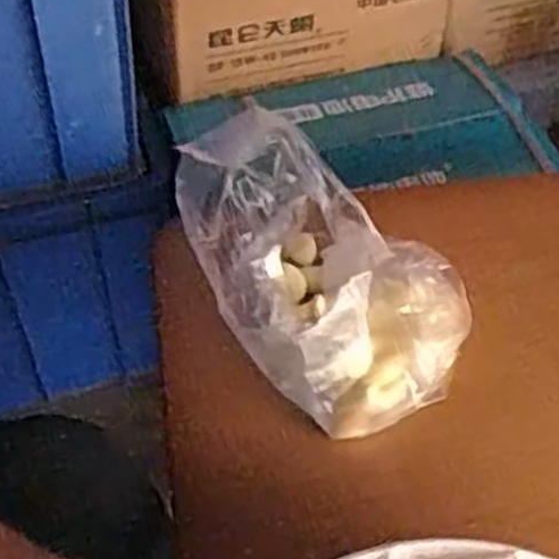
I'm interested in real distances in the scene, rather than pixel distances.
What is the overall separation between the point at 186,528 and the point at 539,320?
237 millimetres

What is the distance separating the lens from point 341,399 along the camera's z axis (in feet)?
1.50

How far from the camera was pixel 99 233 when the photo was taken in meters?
0.79

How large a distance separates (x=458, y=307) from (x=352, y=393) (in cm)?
7.0

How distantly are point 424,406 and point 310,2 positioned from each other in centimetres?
42.2

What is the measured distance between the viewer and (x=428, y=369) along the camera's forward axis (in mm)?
447

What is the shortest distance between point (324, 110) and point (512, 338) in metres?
0.37

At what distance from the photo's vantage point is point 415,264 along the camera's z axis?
0.48m

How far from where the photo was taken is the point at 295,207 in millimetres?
508

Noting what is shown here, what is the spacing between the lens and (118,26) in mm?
668

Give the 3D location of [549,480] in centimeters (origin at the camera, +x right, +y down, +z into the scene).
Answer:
(13.9, 10.3, 46.3)

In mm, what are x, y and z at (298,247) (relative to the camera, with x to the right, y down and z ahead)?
(12, -19, 537)

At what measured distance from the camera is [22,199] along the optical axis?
75.1 centimetres

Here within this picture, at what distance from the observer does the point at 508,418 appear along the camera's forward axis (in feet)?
1.60

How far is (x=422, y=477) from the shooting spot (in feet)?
1.50

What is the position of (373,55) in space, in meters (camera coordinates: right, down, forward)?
(0.088, -0.210, 0.843)

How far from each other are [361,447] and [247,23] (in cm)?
43.7
